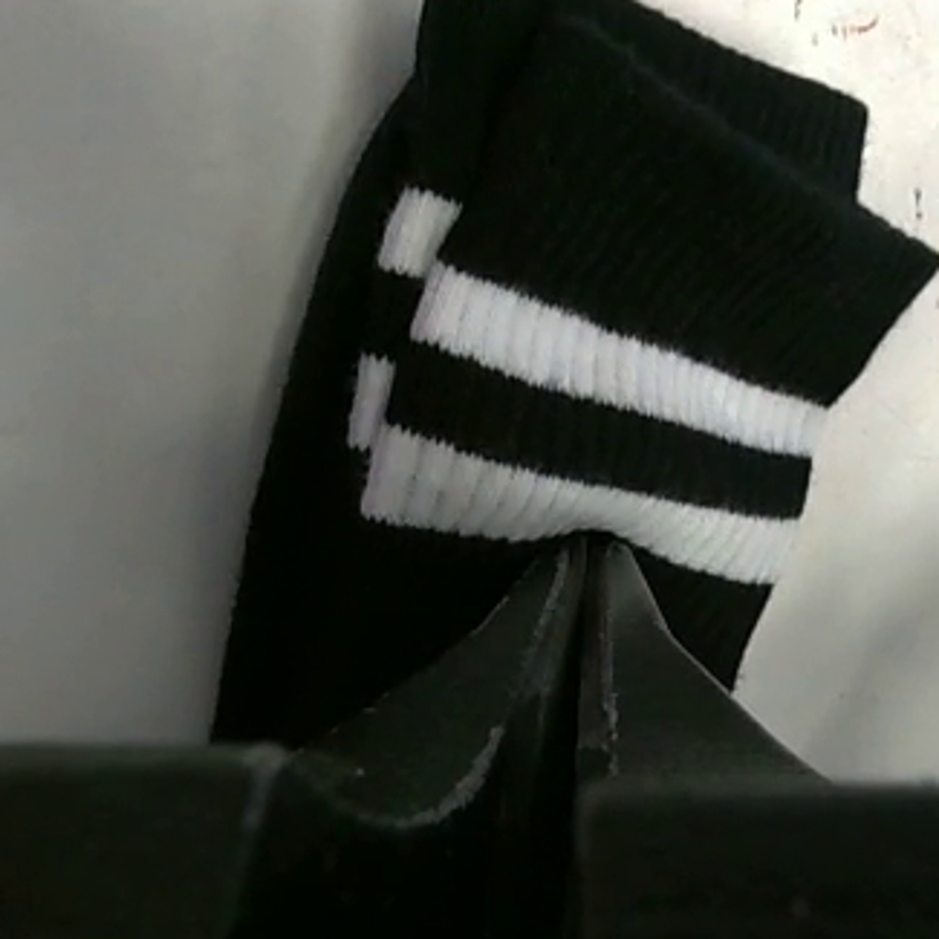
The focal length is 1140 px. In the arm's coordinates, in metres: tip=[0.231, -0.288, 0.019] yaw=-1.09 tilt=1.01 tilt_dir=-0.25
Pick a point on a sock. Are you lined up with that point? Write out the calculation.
Sock: at (651, 307)
Spot straight below the gripper: (530, 545)
Offset right in the picture ~ -0.001 m
Offset up in the picture ~ 0.034 m
Picture right, in the arm's axes = (cos(yaw), sin(yaw)) = (cos(-1.09), sin(-1.09)) = (0.462, -0.887)
Picture up, in the arm's axes = (-sin(yaw), cos(yaw)) = (0.887, 0.462)
Move = offset right * picture right + offset up * picture up = -0.001 * (0.462, -0.887) + 0.034 * (0.887, 0.462) = (0.030, 0.017) m
Target = tip + move = (0.231, -0.288) + (0.030, 0.017) = (0.261, -0.271) m
Distance to move = sqrt(0.030**2 + 0.017**2) = 0.034 m
Lined up (within 0.02 m)? 0.034 >= 0.02, so no
